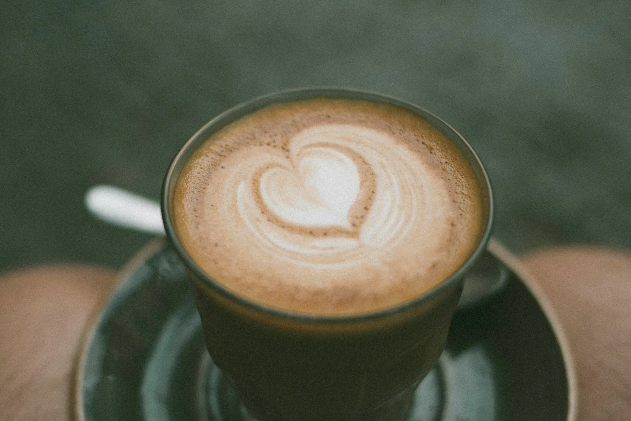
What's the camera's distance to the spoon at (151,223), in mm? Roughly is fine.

Roughly 248 millimeters from the viewpoint.

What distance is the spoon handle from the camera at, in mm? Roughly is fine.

I'd say 263 millimeters.

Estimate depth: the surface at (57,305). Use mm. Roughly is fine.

166 millimeters, roughly.

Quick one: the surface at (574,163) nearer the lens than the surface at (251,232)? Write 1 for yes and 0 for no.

0

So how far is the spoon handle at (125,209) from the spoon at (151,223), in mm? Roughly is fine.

Around 19 millimeters.

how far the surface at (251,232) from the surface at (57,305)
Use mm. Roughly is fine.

Just about 56 millimeters.

